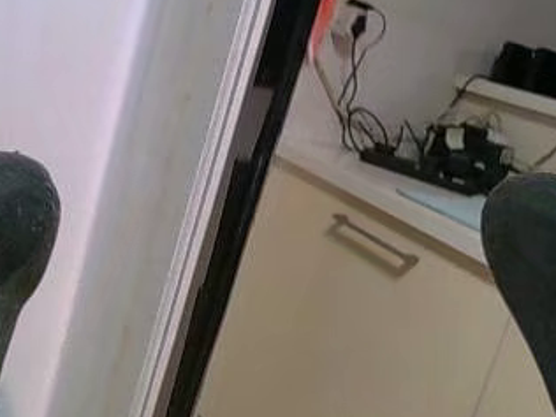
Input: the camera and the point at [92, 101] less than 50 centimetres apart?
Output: yes
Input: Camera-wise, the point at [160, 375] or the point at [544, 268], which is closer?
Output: point at [544, 268]
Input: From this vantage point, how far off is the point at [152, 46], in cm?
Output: 18.8
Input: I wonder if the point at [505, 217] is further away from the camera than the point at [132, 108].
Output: no
